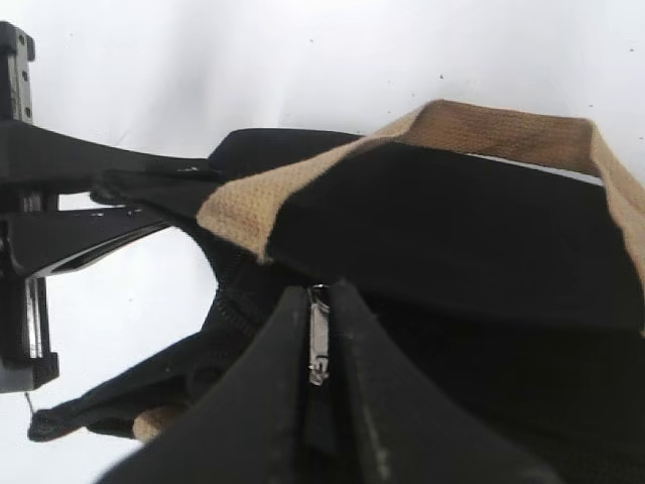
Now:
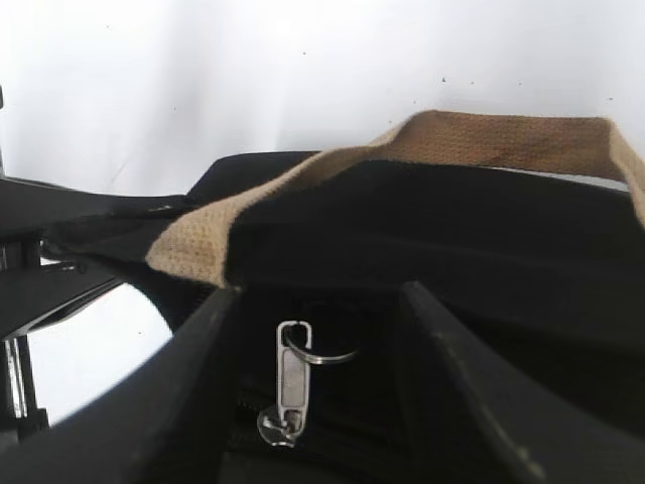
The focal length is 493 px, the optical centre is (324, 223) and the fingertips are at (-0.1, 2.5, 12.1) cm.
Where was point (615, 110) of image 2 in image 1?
[594, 110]
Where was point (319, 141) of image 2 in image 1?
[321, 122]
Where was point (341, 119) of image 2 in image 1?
[343, 102]
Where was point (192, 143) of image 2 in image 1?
[196, 116]
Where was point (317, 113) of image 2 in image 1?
[321, 95]
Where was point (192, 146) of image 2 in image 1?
[196, 119]
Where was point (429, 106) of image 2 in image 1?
[437, 96]
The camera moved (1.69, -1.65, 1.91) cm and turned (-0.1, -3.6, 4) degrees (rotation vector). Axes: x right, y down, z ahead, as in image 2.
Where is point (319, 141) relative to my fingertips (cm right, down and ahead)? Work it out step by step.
Same point in image 1: (321, 122)
Lens distortion: small
Without the rotation = (321, 122) rotated by (0.1, 3.6, -4) degrees = (345, 120)
Disparity in x = 345 - 319 = 26 px
Pixels from centre = 345 - 324 = 21 px
Depth = (focal length * move right - pixels from centre * move ahead) / disparity = (493 * 1.69 - 21 * 1.91) / 26 = (833.17 - 40.11) / 26 = 793.06 / 26 = 30.5 cm
Right of the camera = (x - centre x) * depth / focal length = (319 - 324) * 30.5 / 493 = -0.3 cm
Down from the camera = (y - centre y) * depth / focal length = (141 - 223) * 30.5 / 493 = -5.1 cm
From the fingertips = (right, down, depth) - fingertips = (-0.3, -5.1, 30.5) - (-0.1, 2.5, 12.1) = (-0.2, -7.6, 18.4) cm
If I closed now, would that point be between the fingertips? no
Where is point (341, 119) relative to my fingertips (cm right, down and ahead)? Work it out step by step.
Same point in image 1: (343, 102)
Lens distortion: small
Without the rotation = (343, 102) rotated by (0.1, 3.6, -4) degrees = (366, 98)
Disparity in x = 366 - 341 = 25 px
Pixels from centre = 366 - 324 = 42 px
Depth = (focal length * move right - pixels from centre * move ahead) / disparity = (493 * 1.69 - 42 * 1.91) / 25 = (833.17 - 80.22) / 25 = 752.95 / 25 = 30.1 cm
Right of the camera = (x - centre x) * depth / focal length = (341 - 324) * 30.1 / 493 = 1.0 cm
Down from the camera = (y - centre y) * depth / focal length = (119 - 223) * 30.1 / 493 = -6.3 cm
From the fingertips = (right, down, depth) - fingertips = (1.0, -6.3, 30.1) - (-0.1, 2.5, 12.1) = (1.1, -8.8, 18.0) cm
If I closed now, would that point be between the fingertips? no
